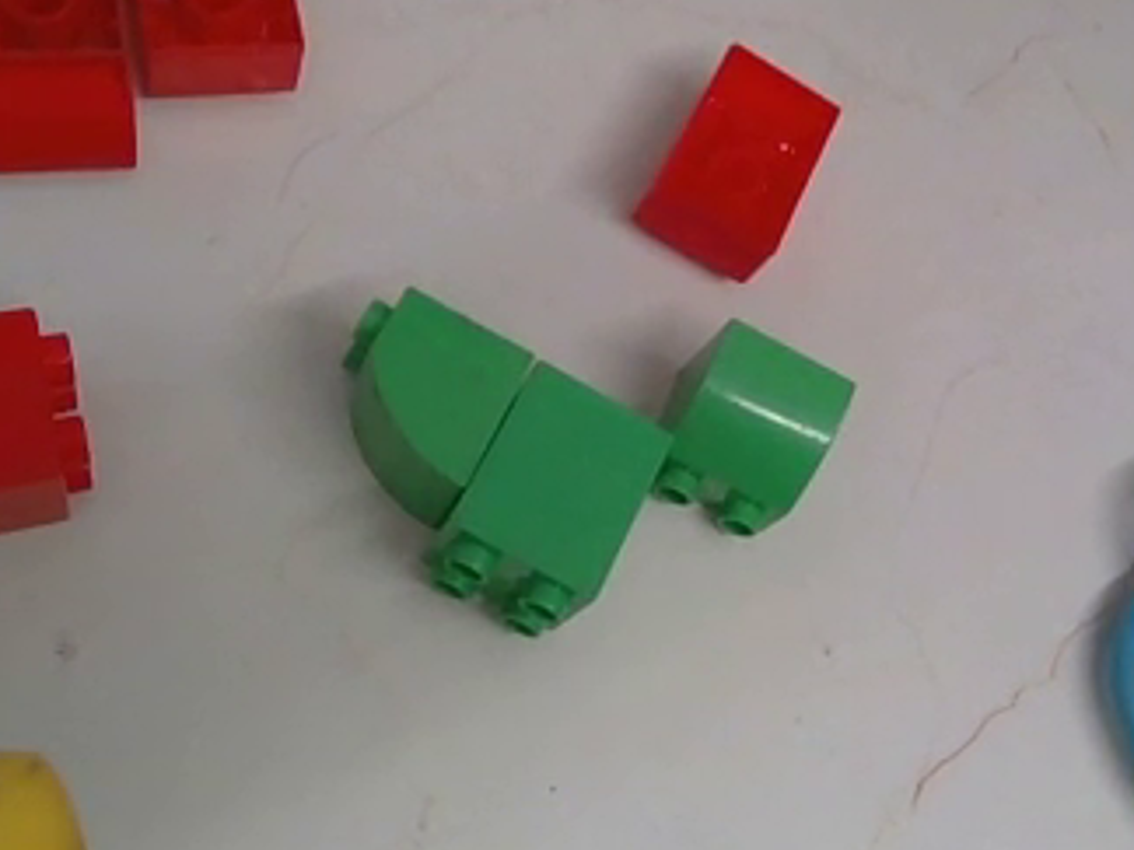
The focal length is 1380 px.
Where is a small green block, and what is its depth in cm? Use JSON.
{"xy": [750, 418], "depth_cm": 29.0}
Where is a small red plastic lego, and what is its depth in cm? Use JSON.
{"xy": [43, 75], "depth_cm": 26.5}
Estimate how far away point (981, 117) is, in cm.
38.6
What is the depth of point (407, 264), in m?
0.304
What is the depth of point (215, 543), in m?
0.266
